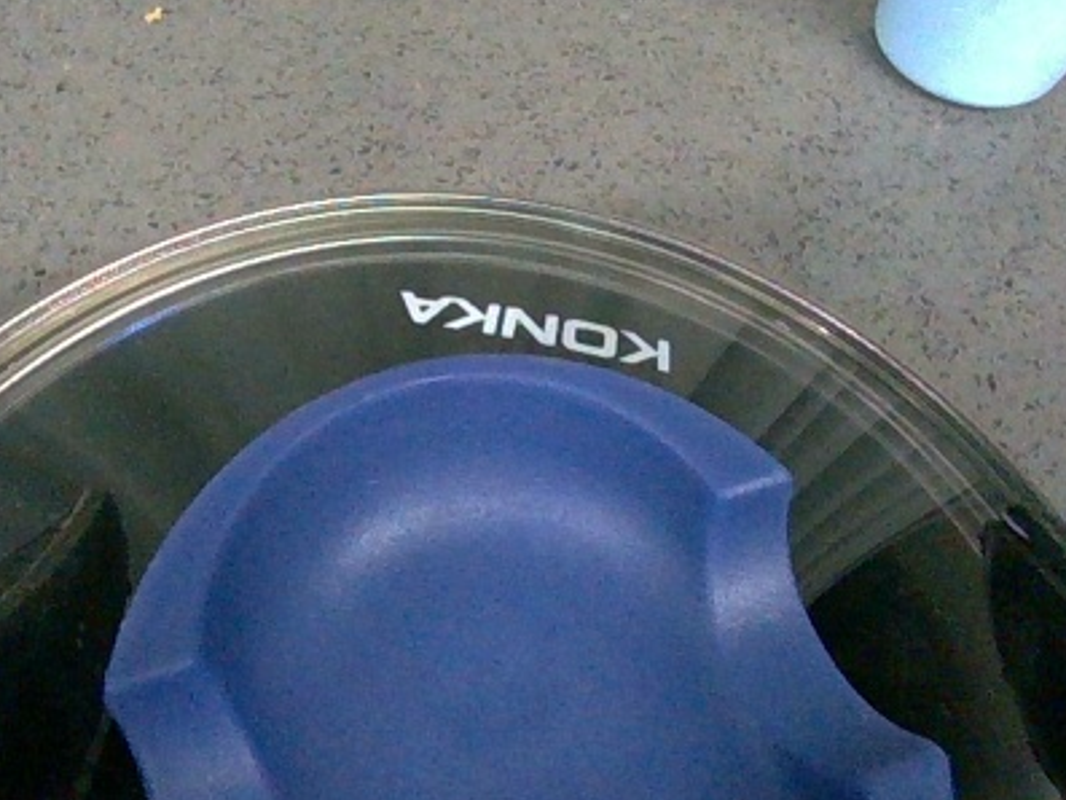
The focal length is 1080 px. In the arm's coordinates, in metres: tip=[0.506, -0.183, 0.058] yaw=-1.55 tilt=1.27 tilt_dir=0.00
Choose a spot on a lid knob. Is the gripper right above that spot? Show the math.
Lid knob: pixel (516, 672)
Going straight down, the gripper lands at: (539, 537)
Gap right in the picture ≈ -0.004 m
Gap up in the picture ≈ -0.018 m
Picture right, in the arm's axes = (cos(yaw), sin(yaw)) = (cos(-1.55), sin(-1.55)) = (0.021, -1.000)
Picture up, in the arm's axes = (-sin(yaw), cos(yaw)) = (1.000, 0.021)
Move = gap right × picture right + gap up × picture up = -0.004 × (0.021, -1.000) + (-0.018) × (1.000, 0.021) = (-0.018, 0.004) m
New position = tip + move = (0.506, -0.183) + (-0.018, 0.004) = (0.488, -0.179) m
Length of the move = √((-0.018)² + 0.004²) = 0.018 m
Lined up (within 0.02 m)? 0.018 < 0.02, so yes
